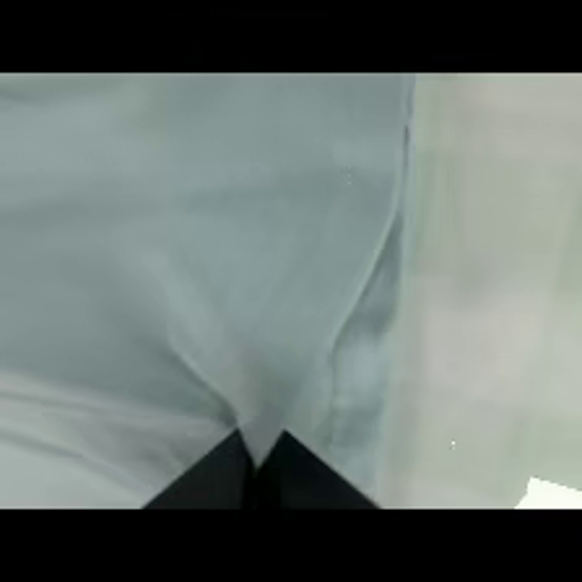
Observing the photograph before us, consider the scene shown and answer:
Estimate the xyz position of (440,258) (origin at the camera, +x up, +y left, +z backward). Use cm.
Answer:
(2.1, -6.2, -19.7)

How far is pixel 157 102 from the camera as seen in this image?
206 mm

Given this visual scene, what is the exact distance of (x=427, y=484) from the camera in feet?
0.781

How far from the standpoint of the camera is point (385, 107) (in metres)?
0.182

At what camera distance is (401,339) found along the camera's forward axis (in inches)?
8.46

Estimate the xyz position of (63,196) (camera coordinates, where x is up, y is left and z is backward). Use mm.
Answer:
(49, 72, -228)

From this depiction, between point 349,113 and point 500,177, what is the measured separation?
0.163 feet

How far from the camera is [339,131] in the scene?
0.624 ft

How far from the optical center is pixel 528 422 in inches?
8.26

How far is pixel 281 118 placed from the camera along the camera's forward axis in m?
0.193

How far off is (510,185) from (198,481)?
12.5cm

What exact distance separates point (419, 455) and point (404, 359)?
43mm

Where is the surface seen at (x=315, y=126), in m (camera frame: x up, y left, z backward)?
(0.063, -0.020, -0.191)

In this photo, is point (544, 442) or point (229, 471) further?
point (544, 442)

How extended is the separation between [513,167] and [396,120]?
3.7cm

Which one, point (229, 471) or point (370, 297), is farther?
point (370, 297)

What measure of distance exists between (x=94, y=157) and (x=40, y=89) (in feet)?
0.100

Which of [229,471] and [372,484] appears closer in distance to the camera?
[229,471]

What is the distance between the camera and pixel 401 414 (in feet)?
0.752

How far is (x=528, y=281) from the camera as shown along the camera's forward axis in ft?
0.620

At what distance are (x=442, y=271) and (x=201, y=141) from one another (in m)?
0.093
